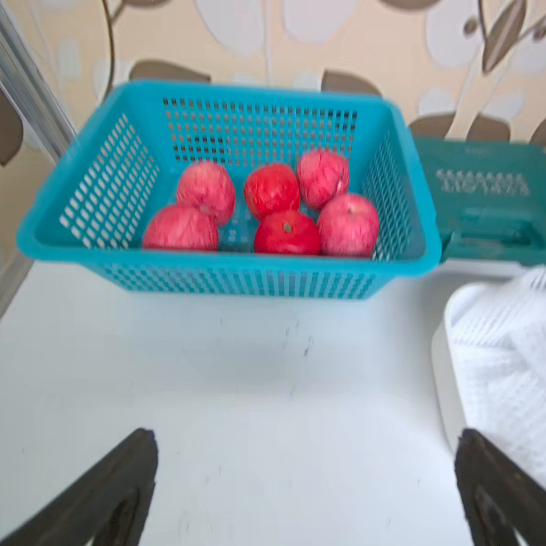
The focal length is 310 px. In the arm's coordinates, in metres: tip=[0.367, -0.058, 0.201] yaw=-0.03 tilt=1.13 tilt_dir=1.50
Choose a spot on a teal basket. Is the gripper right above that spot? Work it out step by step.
Teal basket: pixel (230, 260)
Going straight down, the gripper lands at: (285, 491)
Error right in the picture ~ -0.053 m
Error up in the picture ~ 0.135 m
Picture right, in the arm's axes = (cos(yaw), sin(yaw)) = (cos(-0.03), sin(-0.03)) = (1.000, -0.030)
Picture up, in the arm's axes = (-sin(yaw), cos(yaw)) = (0.030, 1.000)
Move = error right * picture right + error up * picture up = -0.053 * (1.000, -0.030) + 0.135 * (0.030, 1.000) = (-0.049, 0.137) m
Target = tip + move = (0.367, -0.058) + (-0.049, 0.137) = (0.318, 0.079) m
Distance to move = sqrt((-0.049)**2 + 0.137**2) = 0.145 m
Lined up (within 0.02 m)? 0.145 >= 0.02, so no
